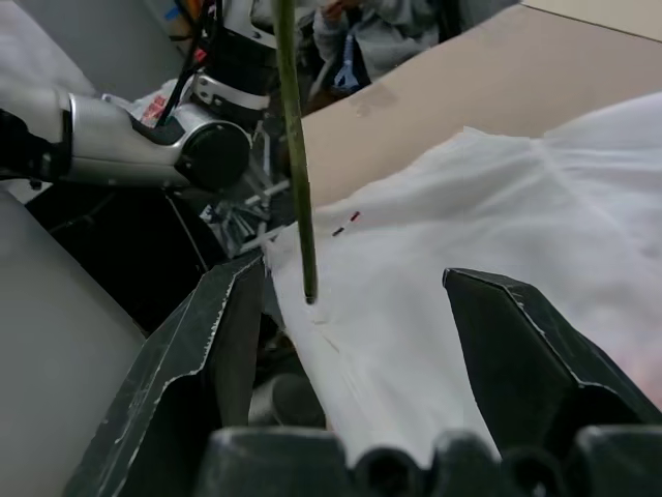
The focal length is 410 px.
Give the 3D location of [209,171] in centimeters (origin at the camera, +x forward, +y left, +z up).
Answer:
(34.6, 9.9, 6.4)

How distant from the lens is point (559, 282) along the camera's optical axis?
0.803 feet

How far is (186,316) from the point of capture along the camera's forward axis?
68 millimetres

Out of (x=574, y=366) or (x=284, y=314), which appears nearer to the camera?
(x=574, y=366)

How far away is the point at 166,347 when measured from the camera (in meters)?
0.063

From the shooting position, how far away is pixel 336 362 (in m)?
0.277

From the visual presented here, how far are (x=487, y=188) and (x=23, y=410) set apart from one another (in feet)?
1.098

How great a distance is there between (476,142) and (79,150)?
343 millimetres

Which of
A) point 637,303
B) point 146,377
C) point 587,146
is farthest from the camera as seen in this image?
point 587,146

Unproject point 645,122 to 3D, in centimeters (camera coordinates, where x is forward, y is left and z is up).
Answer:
(29.3, -23.1, 9.0)

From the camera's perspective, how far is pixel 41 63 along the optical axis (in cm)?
78.0

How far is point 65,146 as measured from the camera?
29.7cm

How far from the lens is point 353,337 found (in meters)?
0.290

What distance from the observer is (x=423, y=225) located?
345 millimetres

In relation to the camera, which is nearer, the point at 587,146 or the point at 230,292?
the point at 230,292

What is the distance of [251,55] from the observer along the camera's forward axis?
0.319m

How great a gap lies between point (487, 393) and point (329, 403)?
0.191 m

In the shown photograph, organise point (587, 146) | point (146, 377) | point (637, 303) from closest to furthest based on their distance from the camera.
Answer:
1. point (146, 377)
2. point (637, 303)
3. point (587, 146)

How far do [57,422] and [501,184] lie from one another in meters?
0.332

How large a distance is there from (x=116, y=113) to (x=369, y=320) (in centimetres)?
25.1

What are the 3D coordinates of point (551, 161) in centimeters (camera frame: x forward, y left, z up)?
(31.9, -17.7, 6.8)

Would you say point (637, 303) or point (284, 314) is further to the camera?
point (284, 314)

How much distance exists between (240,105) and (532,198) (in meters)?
0.241
